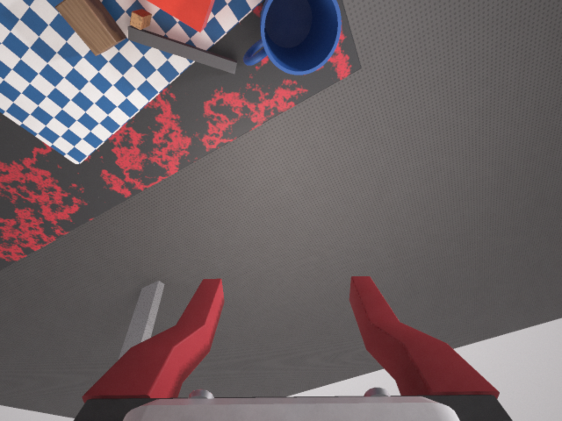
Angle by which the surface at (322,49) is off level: 88 degrees
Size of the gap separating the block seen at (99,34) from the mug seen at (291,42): 18.0 cm
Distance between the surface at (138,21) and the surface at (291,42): 22.5 cm
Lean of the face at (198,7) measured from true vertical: 90 degrees
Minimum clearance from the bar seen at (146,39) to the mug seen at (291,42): 3.3 cm
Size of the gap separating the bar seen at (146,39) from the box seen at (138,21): 0.8 cm
